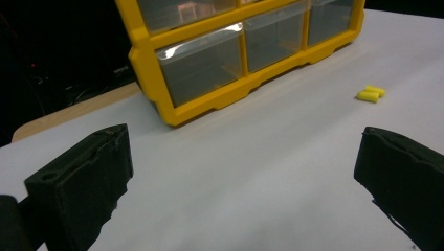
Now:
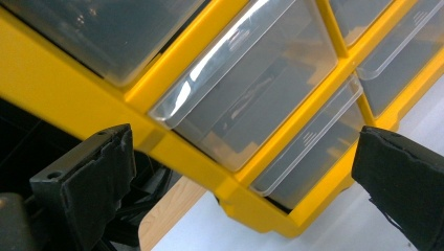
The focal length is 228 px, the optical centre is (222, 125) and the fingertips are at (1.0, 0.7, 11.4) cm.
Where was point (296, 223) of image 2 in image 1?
[176, 113]
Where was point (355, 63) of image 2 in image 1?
[243, 14]
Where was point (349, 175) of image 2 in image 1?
[220, 98]
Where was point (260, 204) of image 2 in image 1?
[157, 69]
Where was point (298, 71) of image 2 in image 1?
out of view
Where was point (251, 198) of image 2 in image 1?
[153, 57]
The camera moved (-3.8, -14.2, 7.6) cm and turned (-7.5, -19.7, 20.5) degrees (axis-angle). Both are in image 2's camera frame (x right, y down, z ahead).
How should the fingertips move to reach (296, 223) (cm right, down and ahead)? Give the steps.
Same point in image 1: (176, 113)
Lens distortion: small
With the camera's turn undone = (176, 113) rotated by (7.5, 19.7, -20.5) degrees = (247, 86)
Disparity in y = 86 - 223 = -137 px
Pixels from centre = 86 - 125 = -39 px
Depth = (focal length * move down - pixels from centre * move ahead) / disparity = (228 * (-14.2) - (-39) * 7.6) / (-137) = (-3237.6 - (-296.4)) / (-137) = -2941.2 / (-137) = 21.5 cm
Right of the camera = (x - centre x) * depth / focal length = (296 - 222) * 21.5 / 228 = 7.0 cm
Down from the camera = (y - centre y) * depth / focal length = (223 - 125) * 21.5 / 228 = 9.2 cm
Offset = (right, down, depth) - fingertips = (7.0, 9.2, 21.5) - (1.0, 0.7, 11.4) = (6.0, 8.5, 10.1) cm
Would the fingertips close on that exact spot? no
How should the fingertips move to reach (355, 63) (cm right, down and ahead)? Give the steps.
Same point in image 1: (243, 14)
Lens distortion: small
With the camera's turn undone = (243, 14) rotated by (7.5, 19.7, -20.5) degrees = (277, -50)
Disparity in y = -50 - 63 = -113 px
Pixels from centre = -50 - 125 = -175 px
Depth = (focal length * move down - pixels from centre * move ahead) / disparity = (228 * (-14.2) - (-175) * 7.6) / (-113) = (-3237.6 - (-1330)) / (-113) = -1907.6 / (-113) = 16.9 cm
Right of the camera ≈ 10.0 cm
Down from the camera ≈ -4.7 cm
Offset = (right, down, depth) - fingertips = (10.0, -4.7, 16.9) - (1.0, 0.7, 11.4) = (9.0, -5.4, 5.5) cm
Would the fingertips close on that exact spot? no
